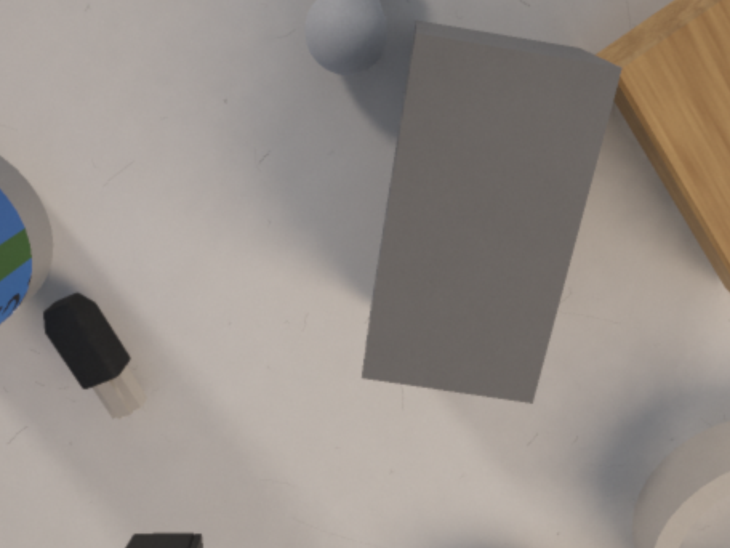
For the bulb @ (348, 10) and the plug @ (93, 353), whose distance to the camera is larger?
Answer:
the plug
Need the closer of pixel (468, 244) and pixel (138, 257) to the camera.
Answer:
pixel (468, 244)
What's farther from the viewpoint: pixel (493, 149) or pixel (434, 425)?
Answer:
pixel (434, 425)
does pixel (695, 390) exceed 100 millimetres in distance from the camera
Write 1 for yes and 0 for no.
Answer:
1
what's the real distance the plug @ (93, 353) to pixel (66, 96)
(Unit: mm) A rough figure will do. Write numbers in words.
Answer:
eighty-two millimetres
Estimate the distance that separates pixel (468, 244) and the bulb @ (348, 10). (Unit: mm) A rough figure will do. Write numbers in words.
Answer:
seventy millimetres
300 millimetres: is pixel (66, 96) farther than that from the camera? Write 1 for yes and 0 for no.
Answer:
0
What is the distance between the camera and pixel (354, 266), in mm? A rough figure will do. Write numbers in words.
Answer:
two hundred forty-nine millimetres
